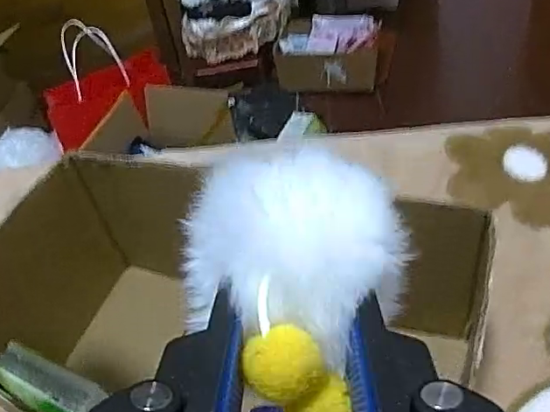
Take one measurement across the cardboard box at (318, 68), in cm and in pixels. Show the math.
Real size ≈ 23.8 cm
Edges: (275, 68), (378, 68)
Size in pixels = 378 − 275 = 103 px
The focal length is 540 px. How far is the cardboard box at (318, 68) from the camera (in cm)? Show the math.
Distance = focal length × real size / size in pixels = 540 × 23.8 / 103 = 124.8 cm
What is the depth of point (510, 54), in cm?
139.3
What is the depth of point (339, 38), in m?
1.239
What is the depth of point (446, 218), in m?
0.228
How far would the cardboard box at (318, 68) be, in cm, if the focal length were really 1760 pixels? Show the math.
Distance = focal length × real size / size in pixels = 1760 × 23.8 / 103 = 406.7 cm
